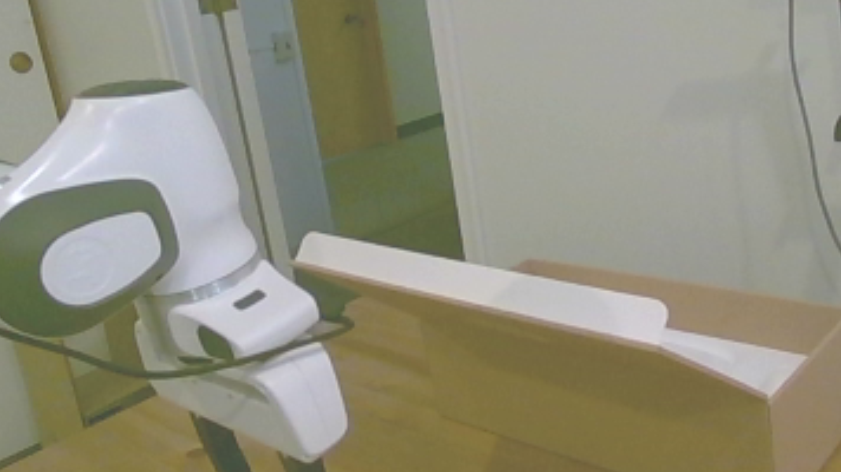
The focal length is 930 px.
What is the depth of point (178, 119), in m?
0.58
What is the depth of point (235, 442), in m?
0.72
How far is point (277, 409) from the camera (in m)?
0.61
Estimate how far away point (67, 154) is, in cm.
54.5
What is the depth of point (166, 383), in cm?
70.8
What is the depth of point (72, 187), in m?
0.53
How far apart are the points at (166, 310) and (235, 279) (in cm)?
4.7
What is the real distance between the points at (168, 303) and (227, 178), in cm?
8.9
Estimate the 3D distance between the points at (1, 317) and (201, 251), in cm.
12.0
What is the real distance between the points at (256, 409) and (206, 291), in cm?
9.0
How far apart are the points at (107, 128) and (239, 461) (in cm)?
30.3
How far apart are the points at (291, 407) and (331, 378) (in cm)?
3.4
